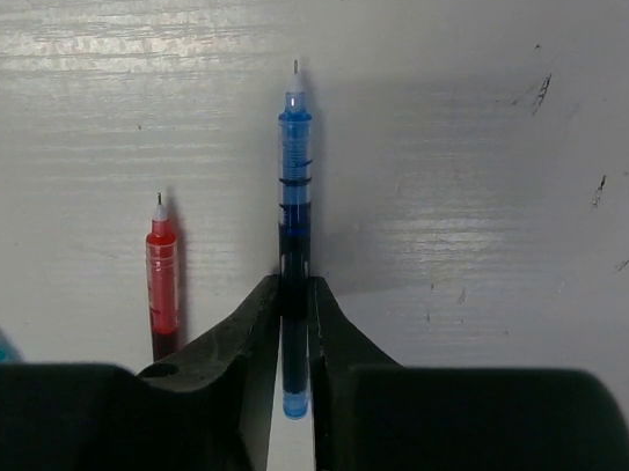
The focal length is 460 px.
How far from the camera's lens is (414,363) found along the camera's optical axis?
0.16m

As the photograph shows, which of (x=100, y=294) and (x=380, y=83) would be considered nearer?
(x=380, y=83)

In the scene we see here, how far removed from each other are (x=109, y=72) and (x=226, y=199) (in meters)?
0.05

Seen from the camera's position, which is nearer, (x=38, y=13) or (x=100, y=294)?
(x=38, y=13)

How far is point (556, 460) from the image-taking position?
0.03 meters

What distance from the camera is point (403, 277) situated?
0.481 feet

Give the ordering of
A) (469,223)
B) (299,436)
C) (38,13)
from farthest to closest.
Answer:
(299,436), (469,223), (38,13)

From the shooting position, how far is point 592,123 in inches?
4.87

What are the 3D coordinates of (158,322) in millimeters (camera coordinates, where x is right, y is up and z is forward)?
(-51, -28, 148)

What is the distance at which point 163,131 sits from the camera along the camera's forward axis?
0.13 meters

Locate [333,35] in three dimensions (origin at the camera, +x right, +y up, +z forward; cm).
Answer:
(0.5, 5.1, 11.4)

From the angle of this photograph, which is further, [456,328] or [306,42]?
[456,328]

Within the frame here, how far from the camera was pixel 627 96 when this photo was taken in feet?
0.40

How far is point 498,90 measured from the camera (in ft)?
0.39

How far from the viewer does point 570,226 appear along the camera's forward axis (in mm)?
138

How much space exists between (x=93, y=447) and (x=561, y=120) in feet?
0.43

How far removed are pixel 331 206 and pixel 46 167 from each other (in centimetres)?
8.4

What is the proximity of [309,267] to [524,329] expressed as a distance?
0.08 metres

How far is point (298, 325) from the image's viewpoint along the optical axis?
14.8 centimetres

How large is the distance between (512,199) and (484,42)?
0.05m

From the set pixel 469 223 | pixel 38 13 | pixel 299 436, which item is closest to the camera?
pixel 38 13

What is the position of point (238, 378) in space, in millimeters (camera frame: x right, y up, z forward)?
(-12, -22, 70)

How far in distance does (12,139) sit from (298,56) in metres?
0.09
